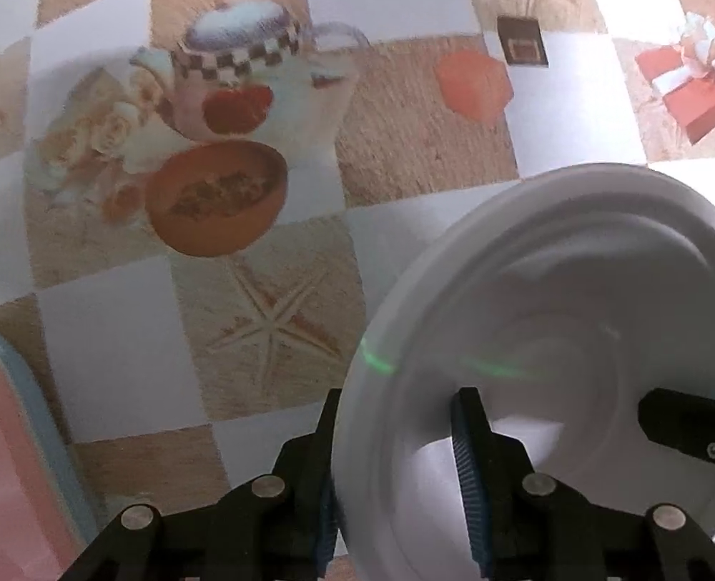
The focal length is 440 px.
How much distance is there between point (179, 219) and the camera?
0.141 m

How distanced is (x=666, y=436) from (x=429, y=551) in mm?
74

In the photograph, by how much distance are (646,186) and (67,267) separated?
0.180 meters

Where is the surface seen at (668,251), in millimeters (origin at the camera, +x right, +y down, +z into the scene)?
(77, -10, 90)

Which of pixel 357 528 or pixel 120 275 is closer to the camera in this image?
pixel 357 528

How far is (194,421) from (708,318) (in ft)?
0.546

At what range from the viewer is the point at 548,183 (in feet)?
0.243

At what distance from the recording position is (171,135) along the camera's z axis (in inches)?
5.53

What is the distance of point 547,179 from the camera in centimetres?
7.4

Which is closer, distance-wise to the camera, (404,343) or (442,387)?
(404,343)

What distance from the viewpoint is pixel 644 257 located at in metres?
0.095

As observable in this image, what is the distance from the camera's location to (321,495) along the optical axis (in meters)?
0.076

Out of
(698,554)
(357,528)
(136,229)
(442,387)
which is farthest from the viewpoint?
(136,229)

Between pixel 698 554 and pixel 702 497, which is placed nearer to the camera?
pixel 698 554

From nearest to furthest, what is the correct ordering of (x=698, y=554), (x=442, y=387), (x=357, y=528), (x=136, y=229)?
(x=698, y=554), (x=357, y=528), (x=442, y=387), (x=136, y=229)

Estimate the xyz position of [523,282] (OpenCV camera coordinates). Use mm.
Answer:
(42, -2, 107)

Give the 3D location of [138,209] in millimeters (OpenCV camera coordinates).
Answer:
(-78, -28, 141)

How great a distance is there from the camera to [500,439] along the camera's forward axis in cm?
9.1

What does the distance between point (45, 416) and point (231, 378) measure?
2.94 inches

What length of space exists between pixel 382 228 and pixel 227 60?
85 mm

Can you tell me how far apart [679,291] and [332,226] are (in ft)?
0.354

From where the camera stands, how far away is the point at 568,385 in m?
0.121

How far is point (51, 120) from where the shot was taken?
0.137 meters
